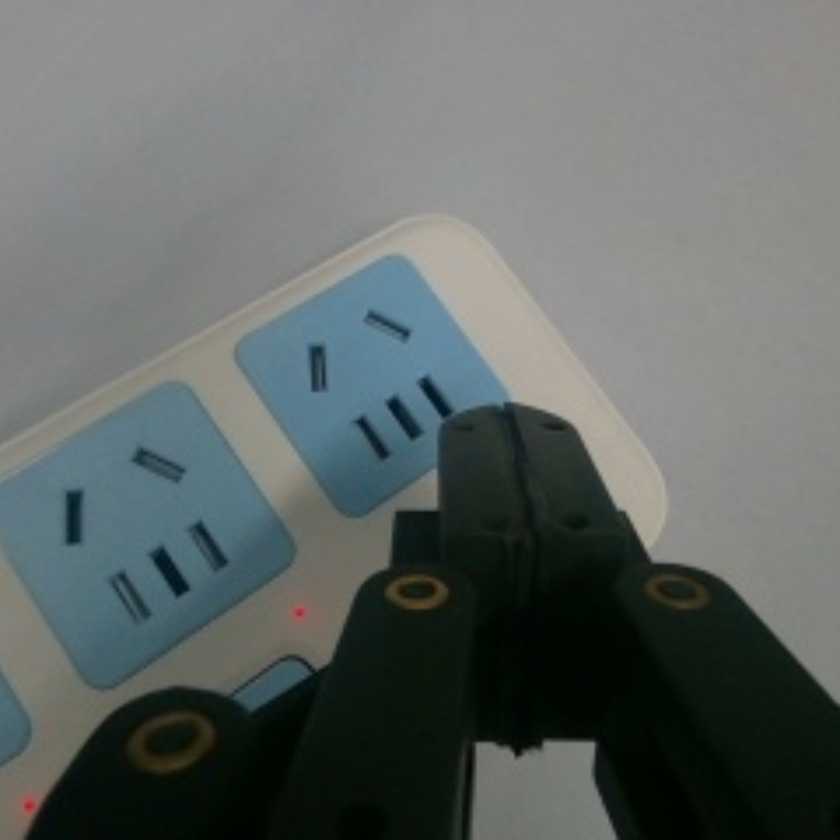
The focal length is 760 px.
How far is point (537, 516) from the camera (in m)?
0.080
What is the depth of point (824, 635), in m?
0.159
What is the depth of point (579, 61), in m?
0.186
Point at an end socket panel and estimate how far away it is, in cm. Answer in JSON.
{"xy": [369, 376], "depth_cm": 12.3}
